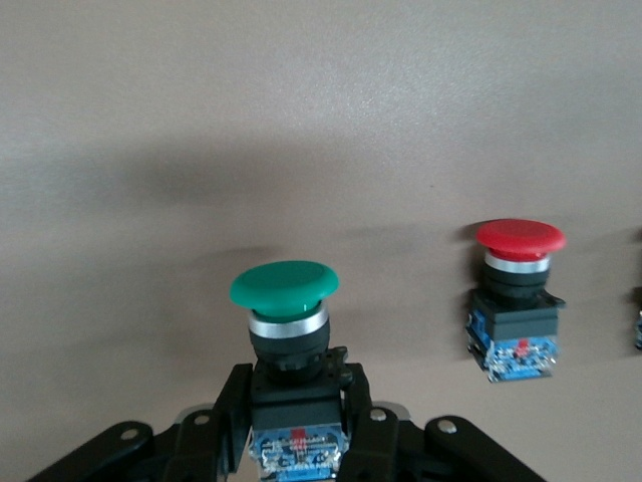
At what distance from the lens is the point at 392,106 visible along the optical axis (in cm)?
17.9

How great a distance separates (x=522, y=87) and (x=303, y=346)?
6.04 inches

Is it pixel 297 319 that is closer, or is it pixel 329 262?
pixel 297 319

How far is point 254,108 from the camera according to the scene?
176 millimetres

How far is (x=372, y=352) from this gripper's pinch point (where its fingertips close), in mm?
63

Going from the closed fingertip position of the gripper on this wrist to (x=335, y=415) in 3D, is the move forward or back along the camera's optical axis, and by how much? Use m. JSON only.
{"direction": "back", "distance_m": 0.025}

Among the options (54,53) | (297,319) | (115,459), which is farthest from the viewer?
(54,53)

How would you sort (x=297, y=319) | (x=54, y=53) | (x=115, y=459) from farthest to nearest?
1. (x=54, y=53)
2. (x=297, y=319)
3. (x=115, y=459)

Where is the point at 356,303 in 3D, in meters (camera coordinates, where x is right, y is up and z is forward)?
(0.017, -0.032, 0.205)

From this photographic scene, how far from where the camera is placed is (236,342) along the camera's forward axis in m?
0.21

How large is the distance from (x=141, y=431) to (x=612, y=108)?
9.26 inches

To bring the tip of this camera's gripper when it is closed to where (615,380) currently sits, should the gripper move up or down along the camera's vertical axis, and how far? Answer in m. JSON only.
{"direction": "down", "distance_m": 0.022}

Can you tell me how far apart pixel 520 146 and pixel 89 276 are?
22.2cm

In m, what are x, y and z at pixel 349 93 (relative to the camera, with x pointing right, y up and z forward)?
(0.012, 0.068, 0.176)

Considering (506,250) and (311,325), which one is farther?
(506,250)

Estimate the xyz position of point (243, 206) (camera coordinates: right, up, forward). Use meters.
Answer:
(-0.039, 0.017, 0.188)

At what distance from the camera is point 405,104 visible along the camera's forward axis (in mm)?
179

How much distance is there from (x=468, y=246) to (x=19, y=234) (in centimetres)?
22.2

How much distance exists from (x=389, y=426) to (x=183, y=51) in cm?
16.8

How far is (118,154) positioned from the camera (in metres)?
0.18

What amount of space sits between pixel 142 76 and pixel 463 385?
0.753 feet

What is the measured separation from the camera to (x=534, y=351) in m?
0.19

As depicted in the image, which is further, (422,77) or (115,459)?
(422,77)

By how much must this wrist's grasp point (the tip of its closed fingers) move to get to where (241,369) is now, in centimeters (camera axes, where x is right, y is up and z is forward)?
(-2.2, 1.0, -1.1)

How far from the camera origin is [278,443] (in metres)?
0.14

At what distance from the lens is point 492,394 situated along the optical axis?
0.740 feet

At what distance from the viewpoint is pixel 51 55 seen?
16.6 cm
